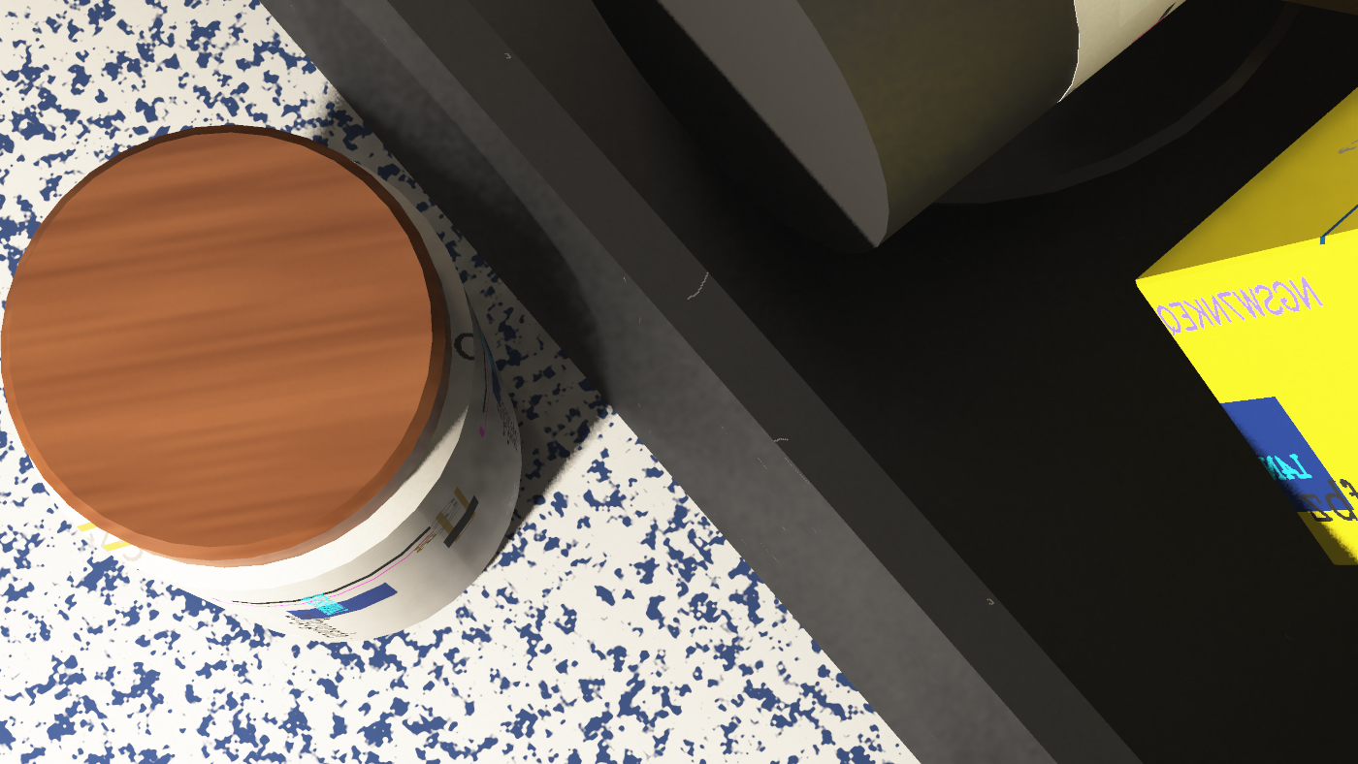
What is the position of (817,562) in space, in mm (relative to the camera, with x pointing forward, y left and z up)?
(416, -25, -32)

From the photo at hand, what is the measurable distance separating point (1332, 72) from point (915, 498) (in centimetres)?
14.0

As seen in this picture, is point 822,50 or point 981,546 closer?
point 822,50

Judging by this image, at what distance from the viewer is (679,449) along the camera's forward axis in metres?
0.473

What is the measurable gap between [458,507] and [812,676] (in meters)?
0.116

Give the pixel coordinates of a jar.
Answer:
(262, 384)

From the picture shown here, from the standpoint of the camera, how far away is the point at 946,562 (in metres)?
0.351

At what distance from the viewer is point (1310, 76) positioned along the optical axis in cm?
53.9

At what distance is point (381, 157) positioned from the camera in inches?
21.23

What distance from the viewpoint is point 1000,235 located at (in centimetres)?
53.2

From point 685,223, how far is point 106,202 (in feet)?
0.572

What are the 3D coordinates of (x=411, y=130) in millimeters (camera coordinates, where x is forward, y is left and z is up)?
(470, 54, 51)

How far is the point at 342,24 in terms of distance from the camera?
0.440 m

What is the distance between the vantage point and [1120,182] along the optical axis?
0.535 metres

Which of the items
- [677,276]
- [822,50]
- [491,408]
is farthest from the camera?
[491,408]

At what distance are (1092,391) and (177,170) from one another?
0.227 meters

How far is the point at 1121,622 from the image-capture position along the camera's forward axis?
0.516m

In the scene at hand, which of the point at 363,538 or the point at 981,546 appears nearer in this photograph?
the point at 363,538
